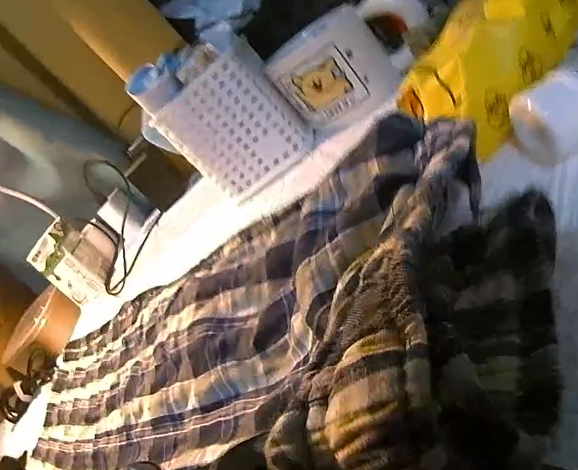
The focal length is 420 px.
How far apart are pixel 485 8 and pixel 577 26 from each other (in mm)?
53

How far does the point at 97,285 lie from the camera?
1.621ft

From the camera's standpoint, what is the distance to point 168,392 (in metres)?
0.200

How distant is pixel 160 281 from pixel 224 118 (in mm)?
167

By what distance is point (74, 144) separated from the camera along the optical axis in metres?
0.420

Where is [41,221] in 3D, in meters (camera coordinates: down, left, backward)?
(-0.022, 0.353, -0.511)

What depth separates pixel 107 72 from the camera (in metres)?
0.391

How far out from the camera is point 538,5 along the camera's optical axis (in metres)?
0.151

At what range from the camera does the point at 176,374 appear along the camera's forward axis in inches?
7.91

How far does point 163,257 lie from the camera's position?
43.6 centimetres

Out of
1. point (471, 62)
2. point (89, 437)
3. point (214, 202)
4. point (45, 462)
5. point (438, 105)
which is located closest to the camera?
point (471, 62)

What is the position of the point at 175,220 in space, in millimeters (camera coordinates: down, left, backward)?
(-16, 125, -446)

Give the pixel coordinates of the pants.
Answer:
(432, 349)

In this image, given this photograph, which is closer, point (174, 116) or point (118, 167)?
point (174, 116)

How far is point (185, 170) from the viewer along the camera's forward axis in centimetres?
45.2

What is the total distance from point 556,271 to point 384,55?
25.7 centimetres

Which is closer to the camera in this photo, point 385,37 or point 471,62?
point 471,62

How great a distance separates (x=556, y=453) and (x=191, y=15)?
0.450 meters
